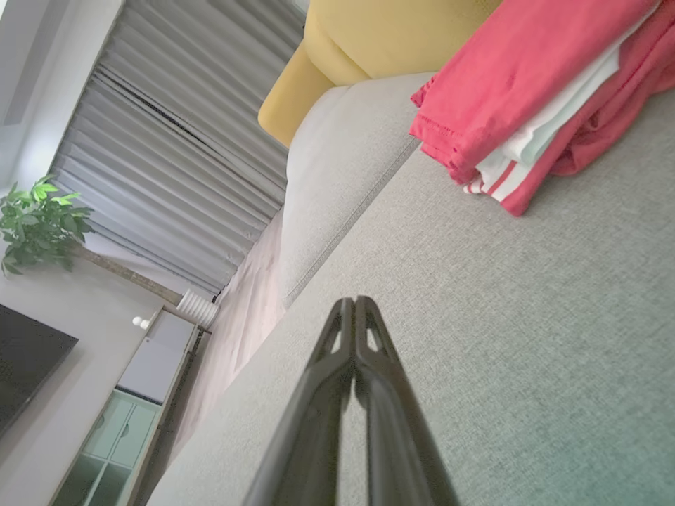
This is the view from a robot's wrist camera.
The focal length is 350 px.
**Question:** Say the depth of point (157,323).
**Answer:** roughly 2.88 meters

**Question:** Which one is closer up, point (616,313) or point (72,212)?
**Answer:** point (616,313)

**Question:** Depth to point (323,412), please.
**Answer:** roughly 0.07 meters

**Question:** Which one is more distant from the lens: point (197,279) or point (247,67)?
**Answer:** point (197,279)

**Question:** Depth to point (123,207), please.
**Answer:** roughly 3.78 meters

